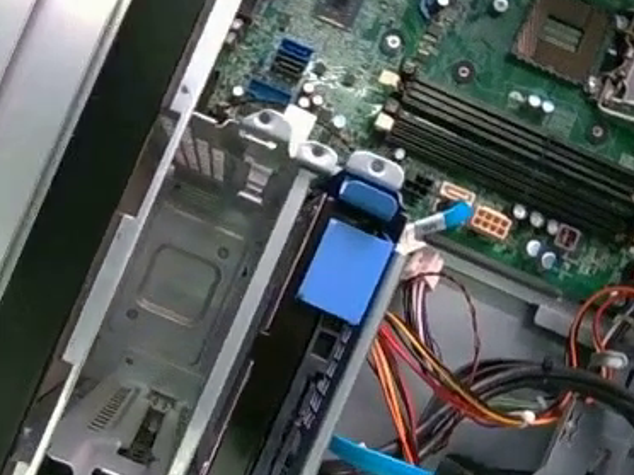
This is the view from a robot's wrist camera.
Question: What's the distance between the point at (236, 113) and the disk near (350, 271) (mm)? Roughly is fine. Number only.
Answer: 163

Question: So how far away from us is the disk near (350, 271) in this picture (mm)? Roughly is fine. Number only.
Answer: 204

Question: What is the direct line distance between the point at (501, 361) and the point at (501, 450) (mm)? Roughly is fine. Number only.
Answer: 70

Question: Where along the depth axis is the point at (501, 361), counting from the camera (mm)? Roughly is fine. Number only.
Answer: 327

Question: Which has the larger distance to the camera, the point at (115, 346) or the point at (169, 130)?
Answer: point at (115, 346)

Question: Nearer to camera: the point at (21, 409), or the point at (501, 450)?
Answer: point at (21, 409)

